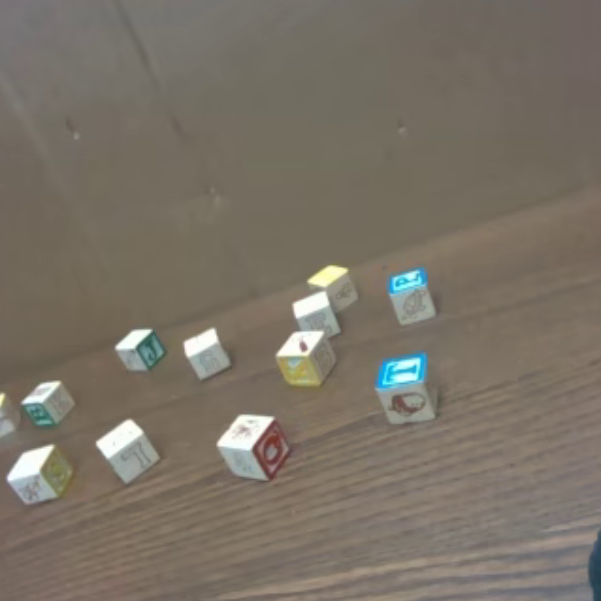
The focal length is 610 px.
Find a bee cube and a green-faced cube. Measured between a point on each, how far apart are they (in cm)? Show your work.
Bee cube: at (406, 392), depth ≈ 37.3 cm
Green-faced cube: at (49, 402), depth ≈ 57.0 cm
Offset in the image plane ≈ 30.0 cm
Depth offset = 57.0 - 37.3 = 19.7 cm
Distance = √(offset in the image plane² + depth offset²) = √(30.0² + 19.7²) = 35.9 cm
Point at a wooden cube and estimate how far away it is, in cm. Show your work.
Pixel: (255, 447)
Opposite edges: (234, 474), (276, 420)
Size in pixels = √((276 - 234)² + (474 - 420)²) = 68 px
Real size ≈ 4.5 cm
Depth = focal length × real size / size in pixels = 610 × 4.5 / 68 = 40.4 cm
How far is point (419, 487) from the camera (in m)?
0.336
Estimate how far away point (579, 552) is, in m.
0.266
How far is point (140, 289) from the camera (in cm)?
67.0
